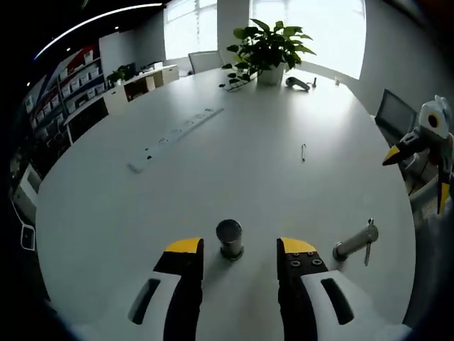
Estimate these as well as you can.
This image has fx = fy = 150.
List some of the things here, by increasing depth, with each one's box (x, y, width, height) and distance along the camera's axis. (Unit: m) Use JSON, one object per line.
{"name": "metal cylinder", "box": [216, 220, 28, 40], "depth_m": 0.106}
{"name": "white power strip", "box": [128, 108, 96, 65], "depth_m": 0.248}
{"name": "office chair", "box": [189, 50, 34, 24], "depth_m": 1.161}
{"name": "white cabinet", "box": [162, 66, 17, 19], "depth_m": 2.211}

